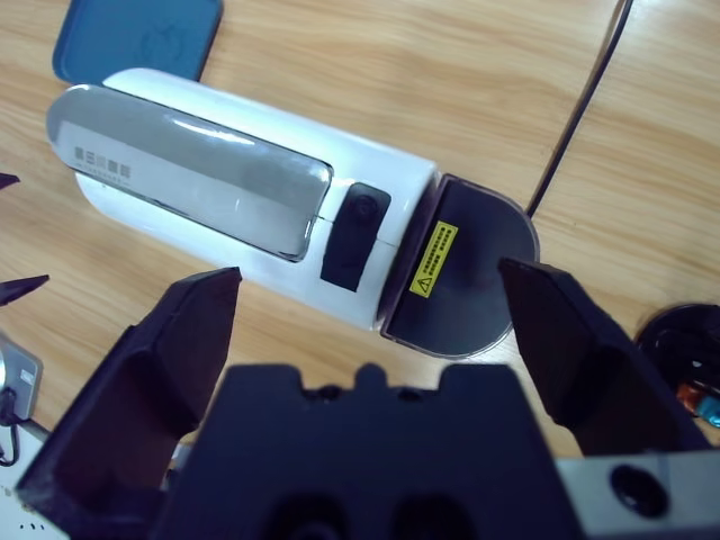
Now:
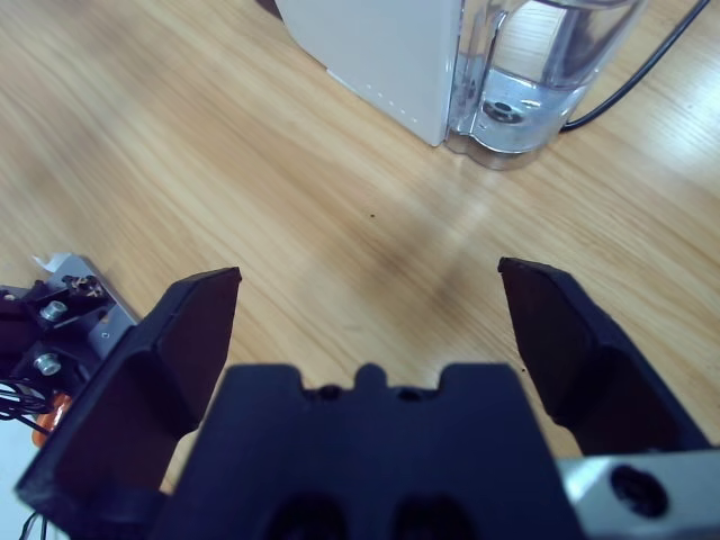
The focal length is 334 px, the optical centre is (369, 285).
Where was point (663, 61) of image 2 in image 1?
[548, 189]
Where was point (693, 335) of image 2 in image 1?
hidden
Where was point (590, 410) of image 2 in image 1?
on the gripper
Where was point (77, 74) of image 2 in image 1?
[110, 307]
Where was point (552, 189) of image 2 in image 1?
hidden
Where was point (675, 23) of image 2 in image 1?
[554, 147]
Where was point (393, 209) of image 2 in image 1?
[384, 358]
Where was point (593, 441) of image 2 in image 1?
on the gripper
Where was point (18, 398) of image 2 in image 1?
out of view
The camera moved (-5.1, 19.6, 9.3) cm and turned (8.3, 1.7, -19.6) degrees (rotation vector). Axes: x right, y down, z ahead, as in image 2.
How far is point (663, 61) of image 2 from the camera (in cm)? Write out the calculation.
Same point in image 1: (548, 189)
Lens distortion: too large to triangulate
Depth by eye ≈ 25.6 cm
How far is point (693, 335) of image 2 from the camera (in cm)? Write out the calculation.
Same point in image 1: hidden, so can't triangulate
Depth by eye ≈ 22.4 cm
